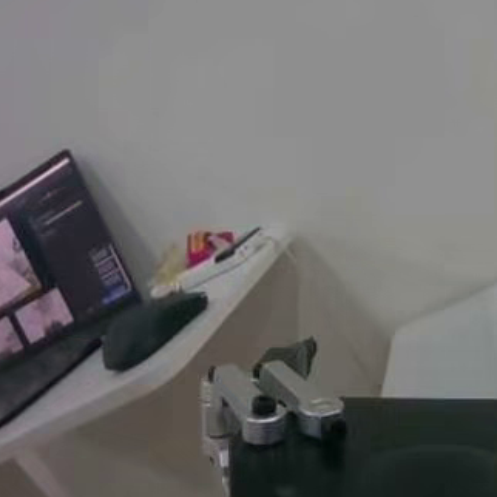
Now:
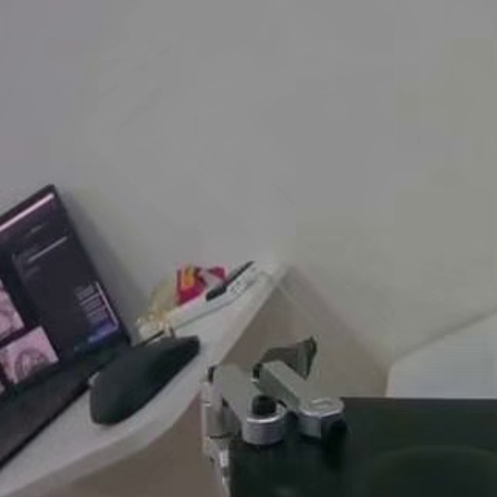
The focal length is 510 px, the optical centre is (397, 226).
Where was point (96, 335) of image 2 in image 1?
[110, 297]
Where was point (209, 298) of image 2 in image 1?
[217, 261]
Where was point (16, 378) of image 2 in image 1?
[34, 337]
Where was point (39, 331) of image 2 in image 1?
[55, 292]
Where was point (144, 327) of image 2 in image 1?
[155, 289]
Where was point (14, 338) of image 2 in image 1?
[32, 299]
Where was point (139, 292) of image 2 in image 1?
[151, 255]
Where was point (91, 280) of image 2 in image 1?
[105, 242]
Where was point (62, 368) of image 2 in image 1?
[77, 328]
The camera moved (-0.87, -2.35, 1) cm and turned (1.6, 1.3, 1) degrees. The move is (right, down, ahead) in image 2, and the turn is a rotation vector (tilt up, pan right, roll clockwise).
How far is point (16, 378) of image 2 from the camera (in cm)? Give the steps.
Same point in image 1: (34, 337)
Lens distortion: too large to triangulate
Depth by eye ~ 74.3 cm
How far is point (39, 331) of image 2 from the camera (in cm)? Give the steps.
Same point in image 1: (55, 292)
Lens distortion: too large to triangulate
Depth by eye ~ 73.0 cm
